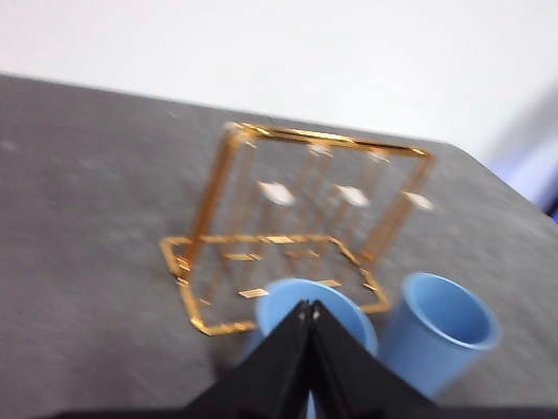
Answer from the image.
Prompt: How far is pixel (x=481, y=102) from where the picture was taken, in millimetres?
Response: about 1117 millimetres

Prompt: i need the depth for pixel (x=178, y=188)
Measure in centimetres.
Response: about 58.9 centimetres

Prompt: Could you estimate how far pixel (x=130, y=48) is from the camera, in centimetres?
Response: about 72.0 centimetres

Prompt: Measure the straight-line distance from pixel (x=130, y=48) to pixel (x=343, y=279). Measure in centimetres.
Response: about 46.0 centimetres

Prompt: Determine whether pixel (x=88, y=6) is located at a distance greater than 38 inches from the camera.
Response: no

